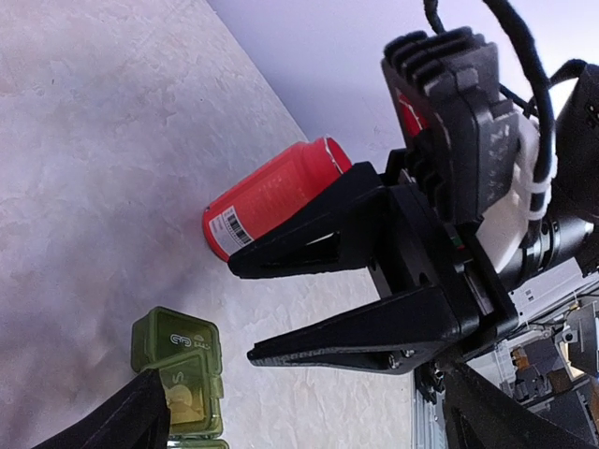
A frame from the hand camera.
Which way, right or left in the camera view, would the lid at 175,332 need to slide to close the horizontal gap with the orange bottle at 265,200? right
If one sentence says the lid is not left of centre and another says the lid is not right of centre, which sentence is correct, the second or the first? the second
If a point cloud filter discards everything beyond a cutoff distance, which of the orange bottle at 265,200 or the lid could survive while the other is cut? the lid
